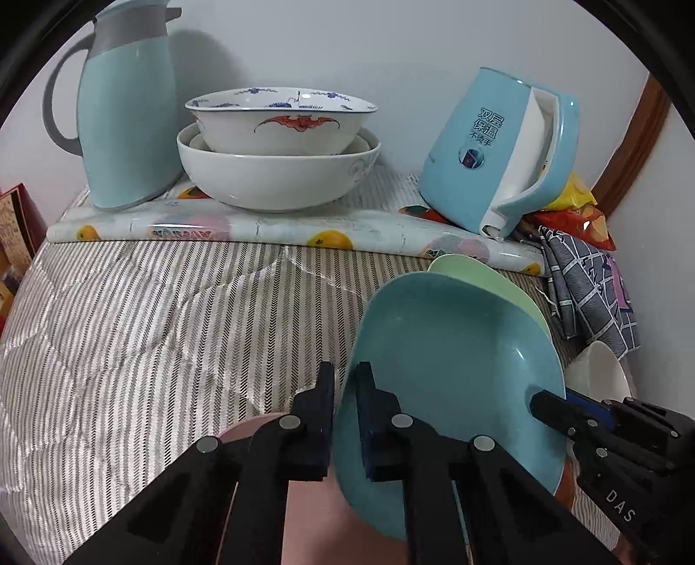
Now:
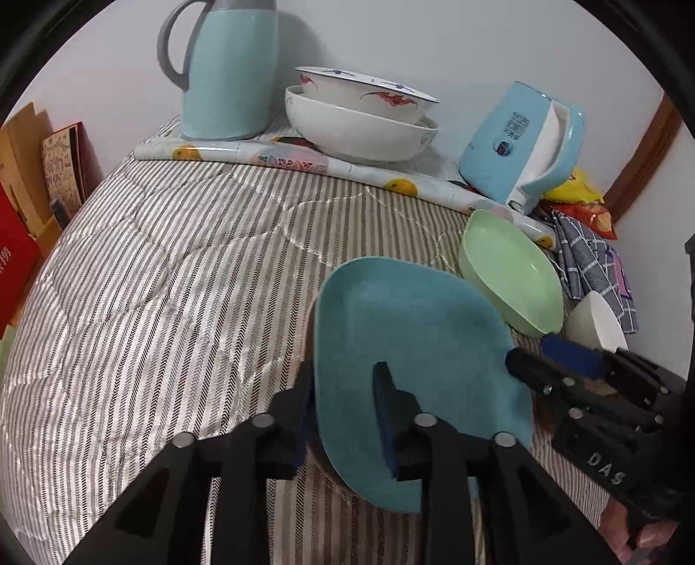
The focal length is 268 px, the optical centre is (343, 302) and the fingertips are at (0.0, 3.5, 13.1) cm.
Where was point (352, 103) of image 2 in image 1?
[247, 139]
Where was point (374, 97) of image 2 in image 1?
[272, 125]
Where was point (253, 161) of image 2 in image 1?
[150, 237]
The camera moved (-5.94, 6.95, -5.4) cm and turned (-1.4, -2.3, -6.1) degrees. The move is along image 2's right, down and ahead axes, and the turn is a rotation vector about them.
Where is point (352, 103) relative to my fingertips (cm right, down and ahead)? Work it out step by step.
In image 1: (247, 139)
Lens distortion: too large to triangulate
Estimated depth ≈ 20.9 cm
Right of the camera ≈ 0.9 cm
Down from the camera ≈ -19.5 cm
Offset = (right, down, depth) - fingertips = (0.9, -19.5, 20.9) - (0.0, 3.5, 13.1) = (0.9, -23.0, 7.8) cm
If I closed now, would that point be between the fingertips? no
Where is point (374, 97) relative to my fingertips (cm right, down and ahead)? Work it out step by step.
In image 1: (272, 125)
Lens distortion: too large to triangulate
Estimated depth ≈ 20.1 cm
Right of the camera ≈ 3.0 cm
Down from the camera ≈ -19.8 cm
Offset = (right, down, depth) - fingertips = (3.0, -19.8, 20.1) - (0.0, 3.5, 13.1) = (3.0, -23.3, 7.0) cm
If I closed now, would that point be between the fingertips? no
